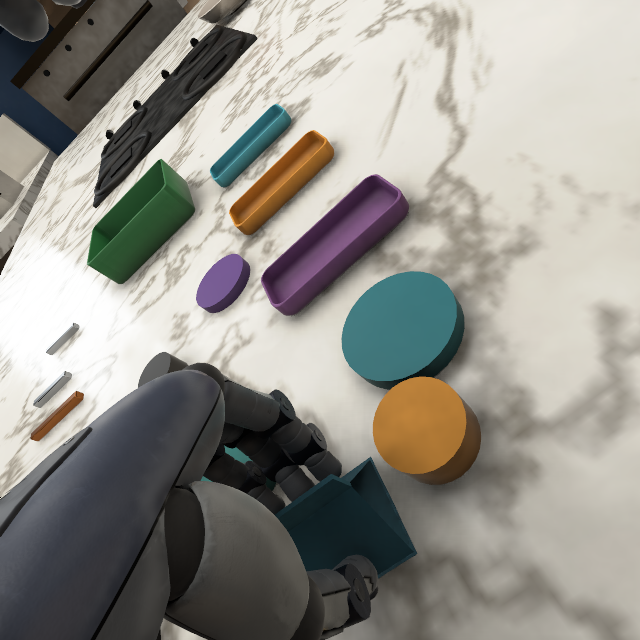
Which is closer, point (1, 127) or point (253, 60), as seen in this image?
point (253, 60)

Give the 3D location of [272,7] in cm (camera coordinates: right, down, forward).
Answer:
(-10.5, -68.8, 89.2)

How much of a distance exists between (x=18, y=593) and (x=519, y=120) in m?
0.322

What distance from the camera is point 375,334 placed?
23.0 cm

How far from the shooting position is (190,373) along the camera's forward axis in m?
0.129

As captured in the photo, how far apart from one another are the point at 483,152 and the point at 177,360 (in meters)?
0.281

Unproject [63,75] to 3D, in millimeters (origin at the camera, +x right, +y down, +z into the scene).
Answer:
(-1431, -1364, 2259)

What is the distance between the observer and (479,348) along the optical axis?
202 millimetres

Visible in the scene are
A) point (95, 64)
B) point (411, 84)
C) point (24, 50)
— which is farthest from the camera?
point (24, 50)

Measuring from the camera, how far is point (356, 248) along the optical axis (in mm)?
280

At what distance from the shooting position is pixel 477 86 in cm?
31.2

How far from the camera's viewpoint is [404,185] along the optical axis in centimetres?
30.3

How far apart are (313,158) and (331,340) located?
0.198 meters

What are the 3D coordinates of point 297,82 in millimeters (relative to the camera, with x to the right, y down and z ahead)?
(-31, -324, 553)

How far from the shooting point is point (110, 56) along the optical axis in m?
2.282

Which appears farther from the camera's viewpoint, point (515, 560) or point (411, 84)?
point (411, 84)

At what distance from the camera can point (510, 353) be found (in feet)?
0.629

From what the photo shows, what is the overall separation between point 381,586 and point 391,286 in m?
0.151

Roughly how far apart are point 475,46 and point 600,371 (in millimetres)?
308

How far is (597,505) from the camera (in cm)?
14.5

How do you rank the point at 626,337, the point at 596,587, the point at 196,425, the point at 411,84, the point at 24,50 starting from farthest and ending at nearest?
the point at 24,50, the point at 411,84, the point at 626,337, the point at 596,587, the point at 196,425

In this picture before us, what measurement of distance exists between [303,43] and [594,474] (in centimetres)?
69.2

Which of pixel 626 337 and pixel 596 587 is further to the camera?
pixel 626 337
